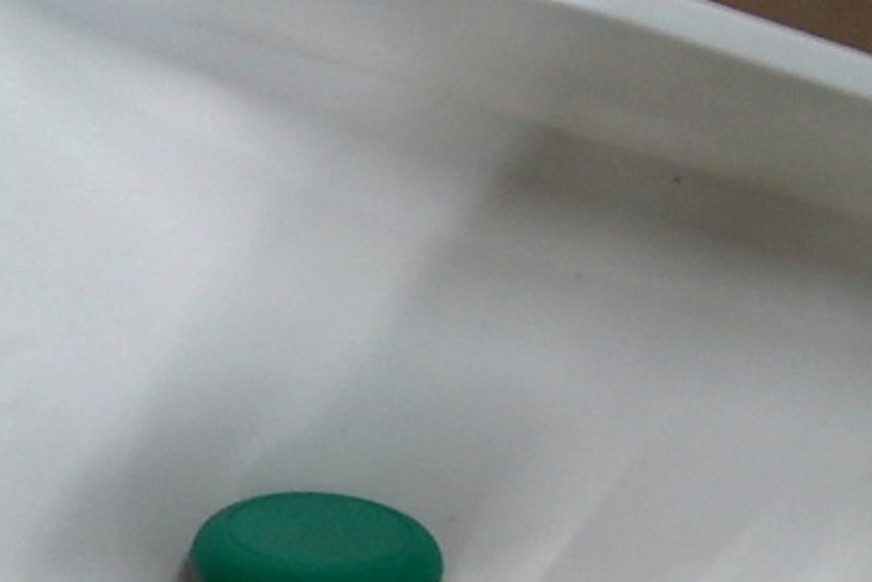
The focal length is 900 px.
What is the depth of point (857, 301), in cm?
16.6
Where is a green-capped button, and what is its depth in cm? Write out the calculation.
Pixel: (296, 555)
Opposite edges: (192, 545), (440, 568)
Apparent span = √((440 - 192)² + (568 - 545)²) = 249 px
Physical span ≈ 3.7 cm
Depth = focal length · physical span / apparent span = 900 · 3.7 / 249 = 13.4 cm
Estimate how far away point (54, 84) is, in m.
0.13
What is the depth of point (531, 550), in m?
0.16
